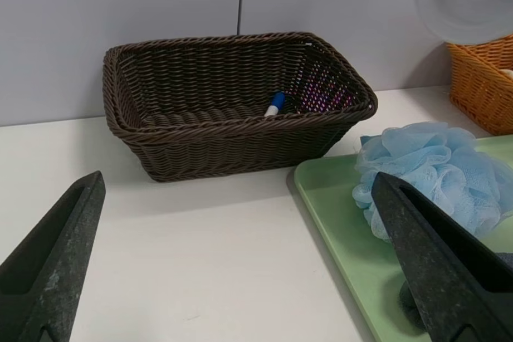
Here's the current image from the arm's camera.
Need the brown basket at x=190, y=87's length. Approx. 0.291 metres
